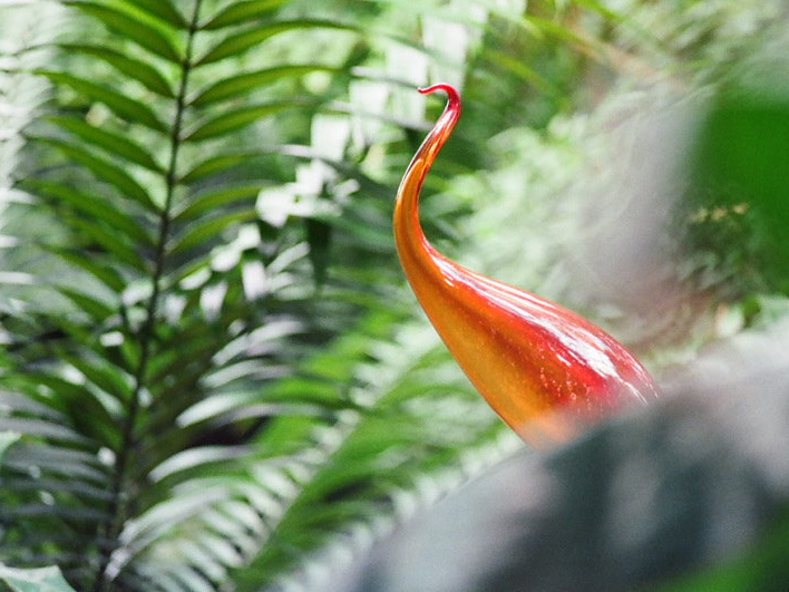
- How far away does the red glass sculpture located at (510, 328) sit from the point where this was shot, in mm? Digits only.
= 1349
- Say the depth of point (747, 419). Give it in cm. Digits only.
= 73.5
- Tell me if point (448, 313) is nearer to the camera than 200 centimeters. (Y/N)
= Y
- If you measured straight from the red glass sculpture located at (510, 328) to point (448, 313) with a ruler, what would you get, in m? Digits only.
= 0.077
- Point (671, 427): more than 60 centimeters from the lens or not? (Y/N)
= Y
